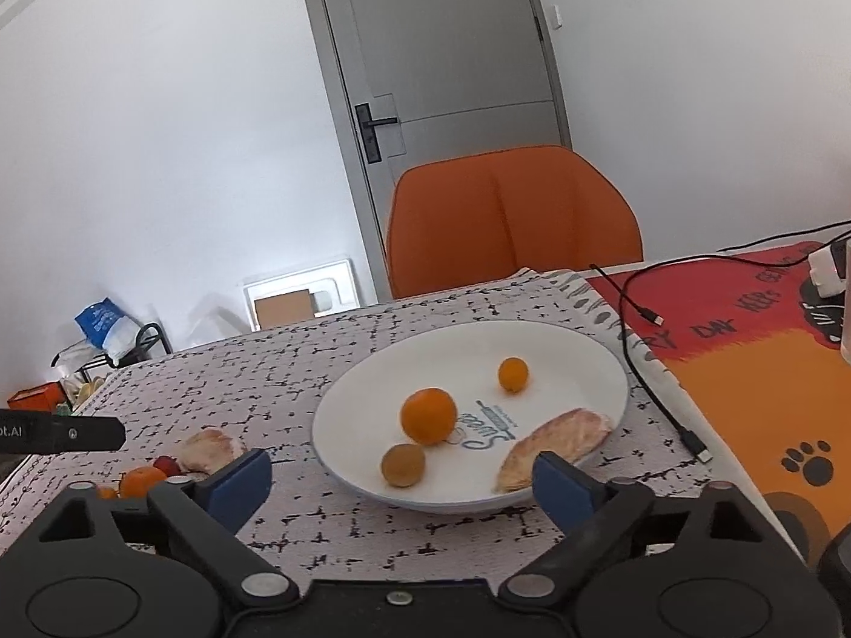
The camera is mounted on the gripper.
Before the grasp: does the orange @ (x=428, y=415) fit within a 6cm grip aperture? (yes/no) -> Yes.
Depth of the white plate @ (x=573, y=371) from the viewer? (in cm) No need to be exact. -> 31cm.
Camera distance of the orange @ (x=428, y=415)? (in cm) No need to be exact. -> 28cm.
